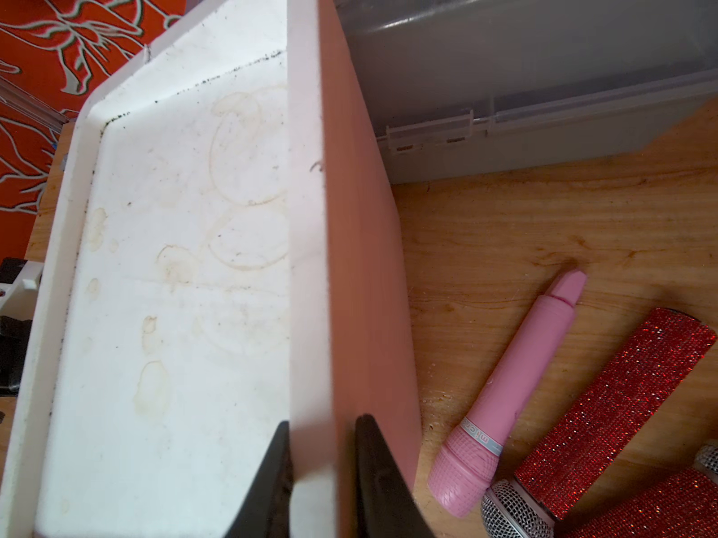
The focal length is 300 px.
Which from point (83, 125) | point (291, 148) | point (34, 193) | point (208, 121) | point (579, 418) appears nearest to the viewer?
point (291, 148)

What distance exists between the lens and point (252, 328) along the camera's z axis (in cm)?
12.6

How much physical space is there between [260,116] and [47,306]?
162 millimetres

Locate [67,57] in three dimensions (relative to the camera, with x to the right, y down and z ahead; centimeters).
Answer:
(-52.5, -35.5, 48.0)

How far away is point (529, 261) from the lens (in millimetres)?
335

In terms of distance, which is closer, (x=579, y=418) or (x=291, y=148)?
(x=291, y=148)

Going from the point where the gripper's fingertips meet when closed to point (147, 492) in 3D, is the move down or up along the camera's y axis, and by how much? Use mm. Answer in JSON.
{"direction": "down", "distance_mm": 42}

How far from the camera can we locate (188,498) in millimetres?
118

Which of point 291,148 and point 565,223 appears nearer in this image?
point 291,148

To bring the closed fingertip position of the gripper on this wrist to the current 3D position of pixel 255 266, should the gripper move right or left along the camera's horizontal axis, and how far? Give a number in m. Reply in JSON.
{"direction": "left", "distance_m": 0.038}

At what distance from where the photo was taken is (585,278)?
11.95 inches

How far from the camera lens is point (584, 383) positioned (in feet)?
0.998

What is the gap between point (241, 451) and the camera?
11.6 centimetres

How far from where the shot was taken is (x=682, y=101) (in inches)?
9.46

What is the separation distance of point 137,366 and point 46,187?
790 mm

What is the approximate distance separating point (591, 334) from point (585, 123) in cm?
17.8

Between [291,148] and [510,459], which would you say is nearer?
[291,148]

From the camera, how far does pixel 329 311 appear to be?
85 millimetres

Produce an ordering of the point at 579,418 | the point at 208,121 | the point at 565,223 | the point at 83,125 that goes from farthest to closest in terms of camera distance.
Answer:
the point at 565,223, the point at 579,418, the point at 83,125, the point at 208,121

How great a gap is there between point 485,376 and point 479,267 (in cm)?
10.6

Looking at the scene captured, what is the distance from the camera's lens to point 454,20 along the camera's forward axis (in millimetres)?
183

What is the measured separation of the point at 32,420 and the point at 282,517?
0.583 feet

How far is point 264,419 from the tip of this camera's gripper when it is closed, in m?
0.035

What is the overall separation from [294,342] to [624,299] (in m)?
0.347

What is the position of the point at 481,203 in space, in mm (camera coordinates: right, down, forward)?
(136, -70, 358)

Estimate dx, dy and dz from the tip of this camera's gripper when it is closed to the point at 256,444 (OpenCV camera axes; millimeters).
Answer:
(-31, 15, 20)

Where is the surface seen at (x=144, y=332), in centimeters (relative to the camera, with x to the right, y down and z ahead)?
(-10.8, 3.0, 14.2)
